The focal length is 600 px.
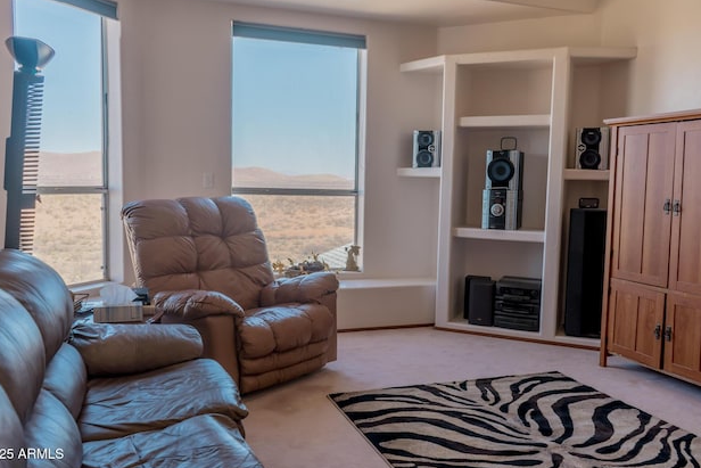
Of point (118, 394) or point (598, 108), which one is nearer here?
point (118, 394)

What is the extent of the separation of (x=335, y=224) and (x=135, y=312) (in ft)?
7.92

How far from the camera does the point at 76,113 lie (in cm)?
383

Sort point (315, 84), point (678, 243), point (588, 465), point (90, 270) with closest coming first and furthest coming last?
point (588, 465)
point (678, 243)
point (90, 270)
point (315, 84)

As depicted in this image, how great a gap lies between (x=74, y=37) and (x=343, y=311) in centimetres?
265

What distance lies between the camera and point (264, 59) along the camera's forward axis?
15.2 feet

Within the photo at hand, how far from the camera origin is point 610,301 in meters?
3.86

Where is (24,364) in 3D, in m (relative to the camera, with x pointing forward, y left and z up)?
(1.40, 0.76, -0.31)

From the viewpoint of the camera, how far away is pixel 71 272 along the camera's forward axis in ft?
12.8

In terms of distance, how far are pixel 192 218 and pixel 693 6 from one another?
3459 millimetres

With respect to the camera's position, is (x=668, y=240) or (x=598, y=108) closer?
(x=668, y=240)

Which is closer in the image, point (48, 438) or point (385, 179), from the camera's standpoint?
point (48, 438)

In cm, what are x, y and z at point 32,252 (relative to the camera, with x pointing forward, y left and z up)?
(356, 190, -11)

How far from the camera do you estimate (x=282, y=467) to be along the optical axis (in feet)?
7.97

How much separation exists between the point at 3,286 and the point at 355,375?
89.0 inches

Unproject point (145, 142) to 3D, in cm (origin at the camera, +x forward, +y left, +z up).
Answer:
(428, 147, 65)

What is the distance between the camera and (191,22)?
433 cm

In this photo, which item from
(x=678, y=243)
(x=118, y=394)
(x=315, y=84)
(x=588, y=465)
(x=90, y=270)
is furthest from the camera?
(x=315, y=84)

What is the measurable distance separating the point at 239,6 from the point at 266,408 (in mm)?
2953

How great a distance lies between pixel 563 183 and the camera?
14.4 feet

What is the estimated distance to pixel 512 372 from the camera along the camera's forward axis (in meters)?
3.71

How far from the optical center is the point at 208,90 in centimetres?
441

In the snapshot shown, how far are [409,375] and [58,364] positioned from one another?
218cm
